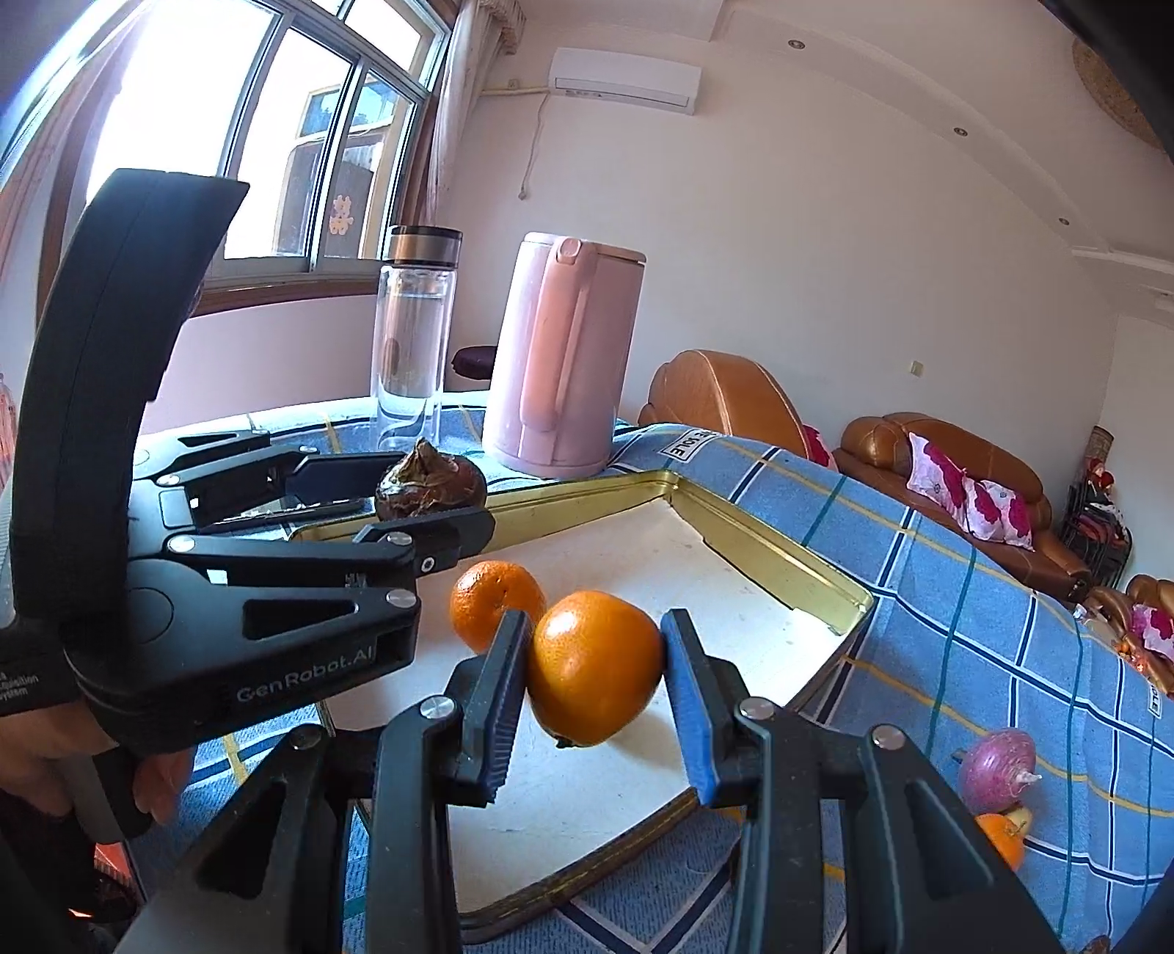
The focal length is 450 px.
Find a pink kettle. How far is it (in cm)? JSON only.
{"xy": [560, 365], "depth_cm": 33.6}
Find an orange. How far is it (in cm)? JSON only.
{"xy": [596, 654], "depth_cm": 9.8}
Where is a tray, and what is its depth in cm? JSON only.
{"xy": [658, 541], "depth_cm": 33.1}
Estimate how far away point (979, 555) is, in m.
0.30
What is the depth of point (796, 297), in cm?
212.0
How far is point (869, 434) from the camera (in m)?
2.15
